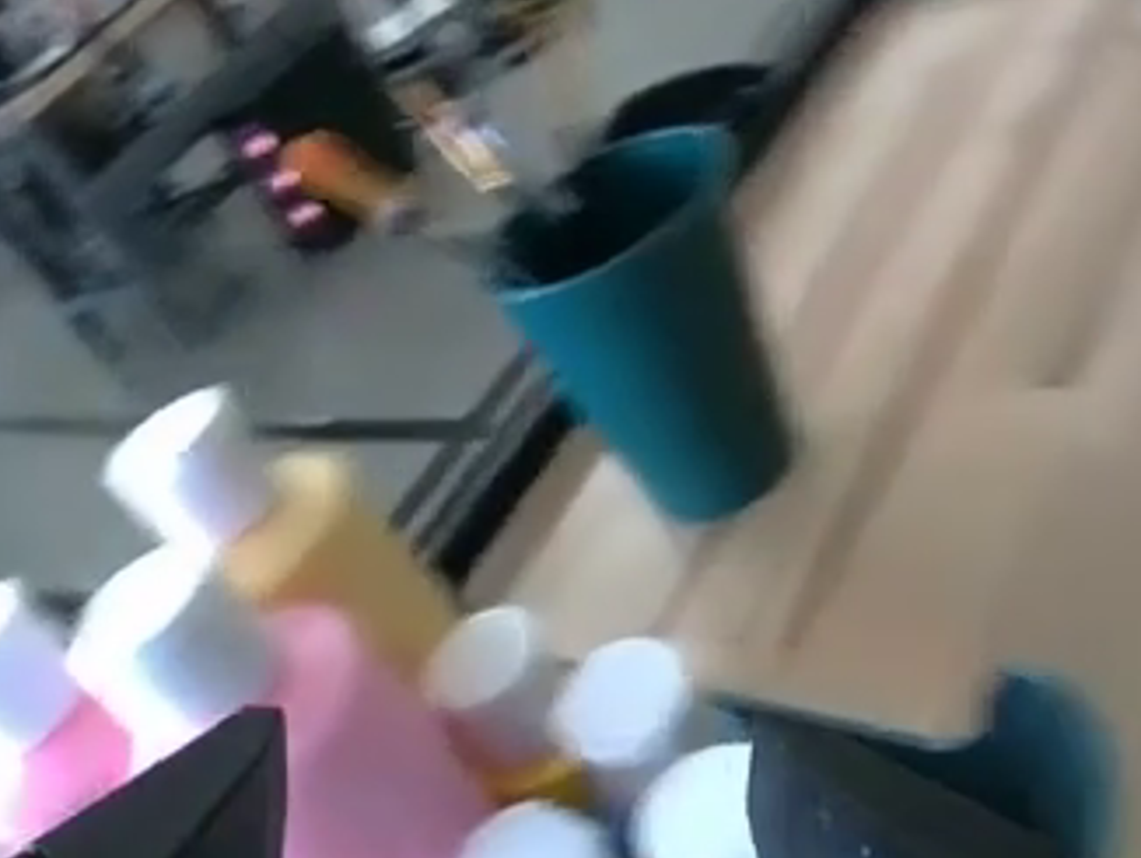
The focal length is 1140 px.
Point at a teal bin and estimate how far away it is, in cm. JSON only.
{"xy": [617, 281], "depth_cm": 31.6}
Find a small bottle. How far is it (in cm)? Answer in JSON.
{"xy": [309, 548], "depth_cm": 22.7}
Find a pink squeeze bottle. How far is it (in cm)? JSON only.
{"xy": [183, 660], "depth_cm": 17.7}
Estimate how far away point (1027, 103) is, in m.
0.459
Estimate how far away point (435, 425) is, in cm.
240.0
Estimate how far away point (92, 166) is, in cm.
323.5
